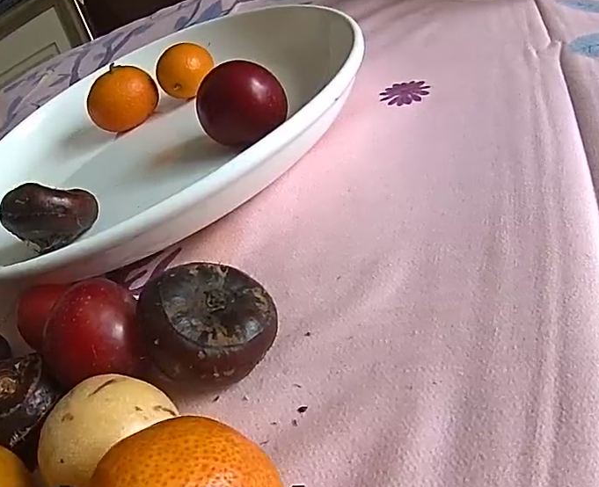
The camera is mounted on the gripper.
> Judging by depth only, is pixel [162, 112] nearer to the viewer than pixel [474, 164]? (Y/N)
N.
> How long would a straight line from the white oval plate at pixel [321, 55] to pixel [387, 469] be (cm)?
22.7 cm.
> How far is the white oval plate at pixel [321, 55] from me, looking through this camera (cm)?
28.7 cm.
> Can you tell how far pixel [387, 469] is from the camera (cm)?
12.4 cm.
